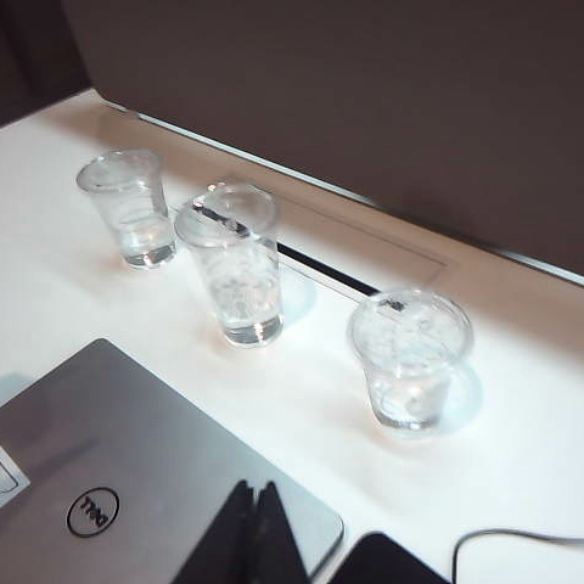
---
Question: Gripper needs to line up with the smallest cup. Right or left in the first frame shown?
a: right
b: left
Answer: a

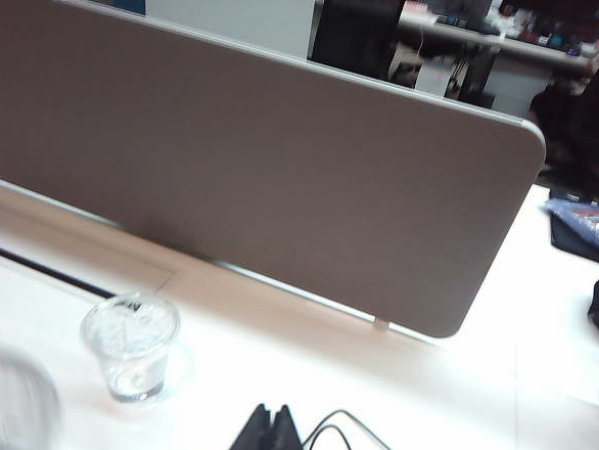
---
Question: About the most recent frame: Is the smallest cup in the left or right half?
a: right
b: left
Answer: b

